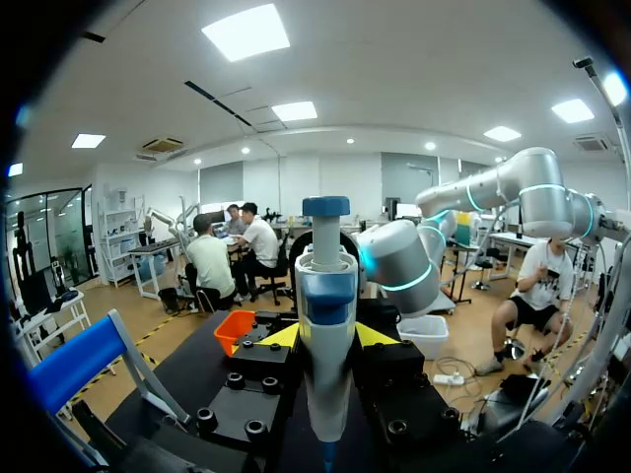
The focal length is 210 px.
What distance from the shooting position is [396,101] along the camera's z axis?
91.11 inches

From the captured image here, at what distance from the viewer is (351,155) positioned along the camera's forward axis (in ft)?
16.39

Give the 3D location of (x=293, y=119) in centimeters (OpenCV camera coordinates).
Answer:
(-52.9, -212.0, 300.4)

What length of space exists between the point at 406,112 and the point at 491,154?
9.777 feet

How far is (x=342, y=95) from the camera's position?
7.272ft

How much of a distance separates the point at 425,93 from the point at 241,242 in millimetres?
3016

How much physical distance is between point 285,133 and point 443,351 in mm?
3952

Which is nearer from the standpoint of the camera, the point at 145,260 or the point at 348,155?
the point at 145,260

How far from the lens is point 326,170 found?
5097 millimetres

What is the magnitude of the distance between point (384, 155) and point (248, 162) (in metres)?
3.65

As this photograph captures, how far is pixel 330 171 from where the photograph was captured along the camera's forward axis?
5099 mm

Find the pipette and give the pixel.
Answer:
(325, 326)

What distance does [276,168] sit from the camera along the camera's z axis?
517.7cm

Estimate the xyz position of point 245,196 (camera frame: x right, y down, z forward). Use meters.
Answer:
(-2.179, -1.383, 5.376)

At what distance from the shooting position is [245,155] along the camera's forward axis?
4626mm

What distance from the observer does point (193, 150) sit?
11.345 feet

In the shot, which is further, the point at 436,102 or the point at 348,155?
the point at 348,155

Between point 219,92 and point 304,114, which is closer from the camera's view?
point 219,92
